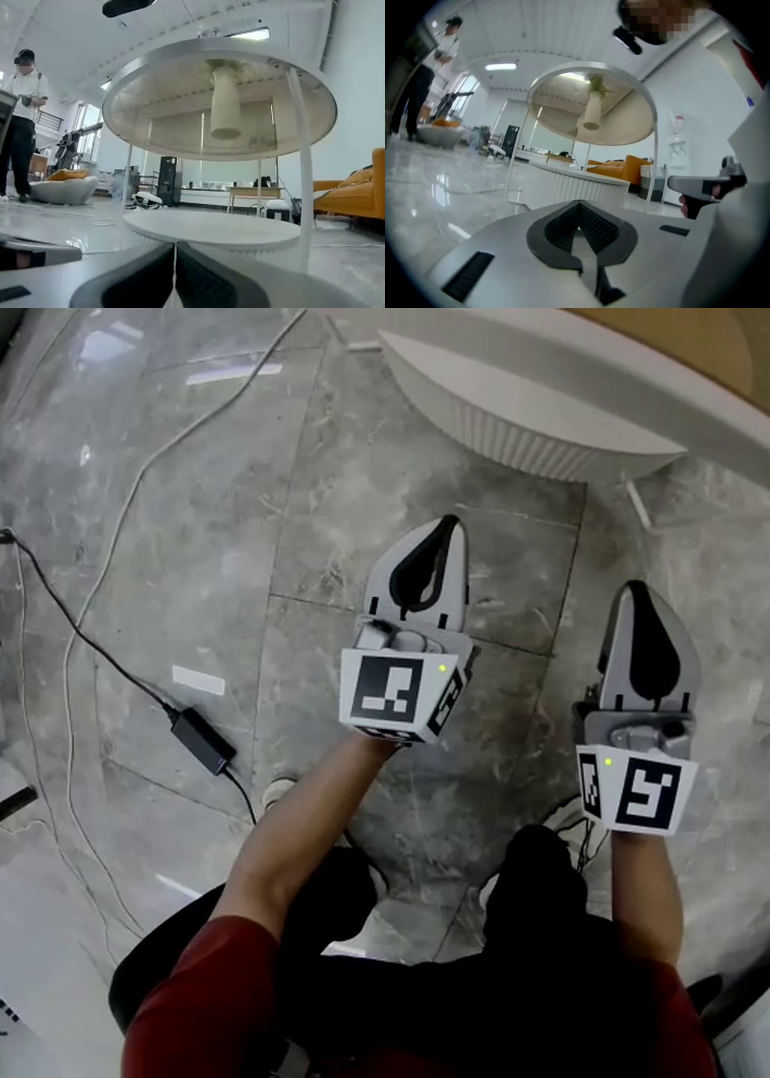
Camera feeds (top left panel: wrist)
The range from the camera to the low white ribbed drum seen at (x=211, y=236) is 0.23 m.
The distance between the lens and the spot at (x=137, y=24) is 2.21 m.
The distance of the spot at (x=275, y=203) from the low white ribbed drum seen at (x=211, y=236) is about 1.55 m.
